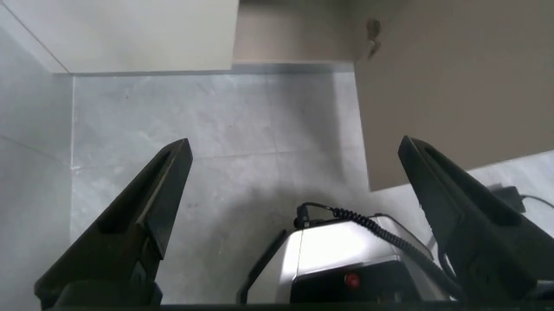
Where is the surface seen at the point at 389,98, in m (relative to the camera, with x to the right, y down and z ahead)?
(0.283, -0.148, 0.702)

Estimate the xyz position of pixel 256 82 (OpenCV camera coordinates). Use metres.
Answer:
(-0.058, -0.231, 0.862)

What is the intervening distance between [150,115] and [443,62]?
0.703 meters

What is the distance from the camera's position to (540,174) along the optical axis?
1012 mm

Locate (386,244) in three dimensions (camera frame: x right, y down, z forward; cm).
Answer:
(22.2, 17.4, 56.7)

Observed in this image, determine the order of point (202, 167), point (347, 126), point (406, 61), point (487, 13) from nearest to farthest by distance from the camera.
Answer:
point (487, 13) → point (406, 61) → point (202, 167) → point (347, 126)

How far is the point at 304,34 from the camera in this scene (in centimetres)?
78.8

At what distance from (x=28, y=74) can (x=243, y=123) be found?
0.481 meters

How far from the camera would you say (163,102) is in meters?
0.782

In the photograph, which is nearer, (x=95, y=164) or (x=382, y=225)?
(x=382, y=225)

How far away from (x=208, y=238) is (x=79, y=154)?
1.245ft

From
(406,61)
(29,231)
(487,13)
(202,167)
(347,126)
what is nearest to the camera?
(487,13)

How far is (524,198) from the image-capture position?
3.124 ft

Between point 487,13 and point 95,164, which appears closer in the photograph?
point 487,13

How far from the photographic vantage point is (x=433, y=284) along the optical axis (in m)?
0.554

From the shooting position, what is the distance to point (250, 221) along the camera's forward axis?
29.60 inches

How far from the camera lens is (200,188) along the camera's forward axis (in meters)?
0.746

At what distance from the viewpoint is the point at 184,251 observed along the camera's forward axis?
69.6 cm

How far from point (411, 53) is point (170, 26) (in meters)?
0.510

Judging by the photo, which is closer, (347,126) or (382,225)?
(382,225)

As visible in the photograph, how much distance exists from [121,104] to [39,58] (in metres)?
0.200

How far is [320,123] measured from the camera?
0.879 m

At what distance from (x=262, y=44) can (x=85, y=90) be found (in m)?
0.478
